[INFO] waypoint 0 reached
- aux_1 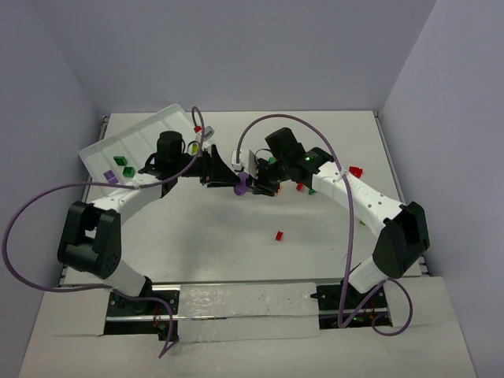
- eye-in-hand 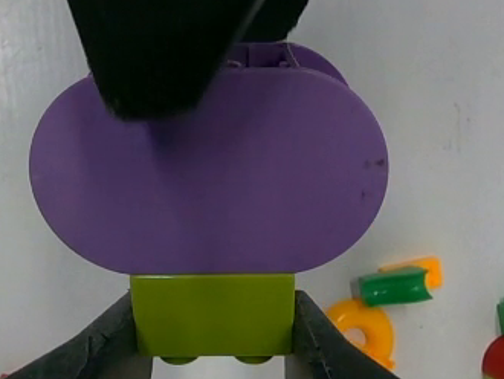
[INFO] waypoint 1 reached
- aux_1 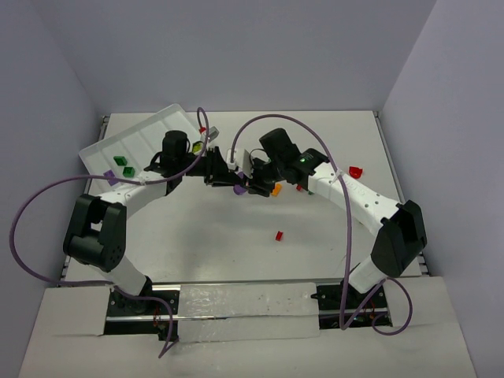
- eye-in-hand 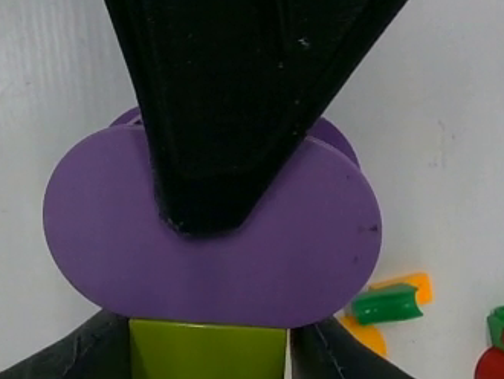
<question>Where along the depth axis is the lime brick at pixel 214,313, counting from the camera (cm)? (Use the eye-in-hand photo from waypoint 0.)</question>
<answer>12.2 centimeters.</answer>
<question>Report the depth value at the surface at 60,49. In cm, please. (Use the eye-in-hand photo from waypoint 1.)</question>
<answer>29.8 centimeters.</answer>
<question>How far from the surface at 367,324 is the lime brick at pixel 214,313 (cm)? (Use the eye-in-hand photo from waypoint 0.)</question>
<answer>22.2 centimeters.</answer>
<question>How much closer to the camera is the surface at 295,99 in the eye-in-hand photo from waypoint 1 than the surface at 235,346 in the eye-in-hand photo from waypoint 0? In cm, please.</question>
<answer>3.3 centimeters.</answer>
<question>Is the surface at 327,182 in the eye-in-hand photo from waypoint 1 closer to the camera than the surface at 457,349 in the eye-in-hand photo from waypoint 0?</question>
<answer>Yep.</answer>
